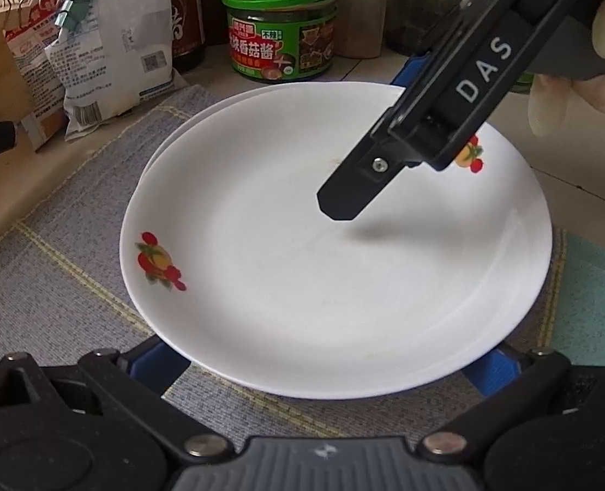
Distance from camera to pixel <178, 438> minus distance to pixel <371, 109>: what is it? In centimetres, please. -14.5
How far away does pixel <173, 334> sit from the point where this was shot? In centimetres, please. 11.7
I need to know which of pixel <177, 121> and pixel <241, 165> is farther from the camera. pixel <177, 121>
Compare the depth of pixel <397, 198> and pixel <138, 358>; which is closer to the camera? pixel <138, 358>
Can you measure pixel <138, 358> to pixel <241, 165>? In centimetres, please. 12.0
